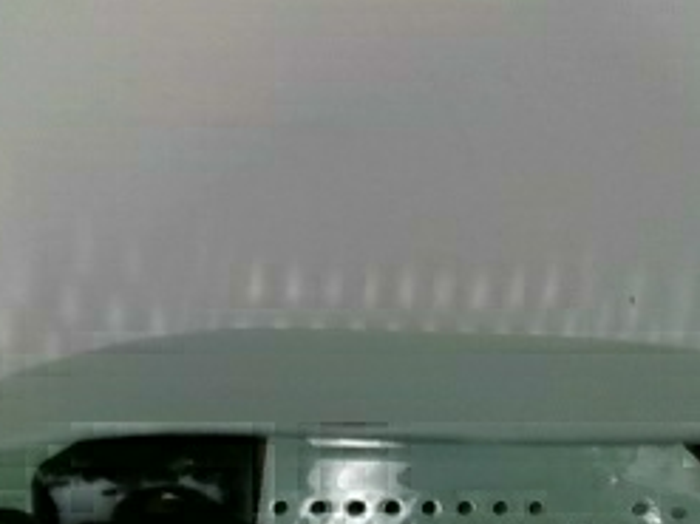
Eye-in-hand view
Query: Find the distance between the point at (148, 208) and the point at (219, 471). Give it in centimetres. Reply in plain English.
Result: A string stretched from the point at (148, 208) to the point at (219, 471) would measure 8.6 cm.
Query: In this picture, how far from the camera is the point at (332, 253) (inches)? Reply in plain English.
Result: From the lens, the point at (332, 253) is about 7.4 in away.
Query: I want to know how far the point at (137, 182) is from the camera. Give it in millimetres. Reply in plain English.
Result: The z-distance from the camera to the point at (137, 182) is 186 mm.
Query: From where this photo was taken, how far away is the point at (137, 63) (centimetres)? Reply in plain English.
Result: From the lens, the point at (137, 63) is about 18.6 cm away.
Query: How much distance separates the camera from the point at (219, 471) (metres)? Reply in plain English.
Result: The distance between the lens and the point at (219, 471) is 0.114 m.
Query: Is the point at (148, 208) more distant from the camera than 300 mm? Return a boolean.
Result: False
